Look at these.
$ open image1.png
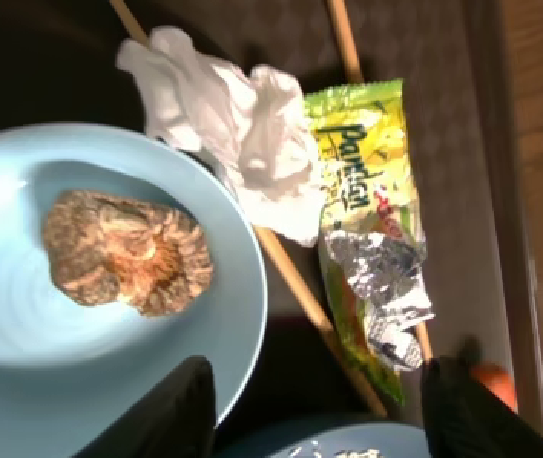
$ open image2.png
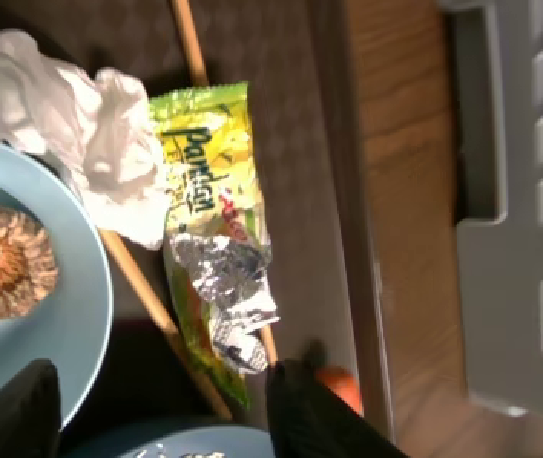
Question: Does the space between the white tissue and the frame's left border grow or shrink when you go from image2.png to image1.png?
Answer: grow

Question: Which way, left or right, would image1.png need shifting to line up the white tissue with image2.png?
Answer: left

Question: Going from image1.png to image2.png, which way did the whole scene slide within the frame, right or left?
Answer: left

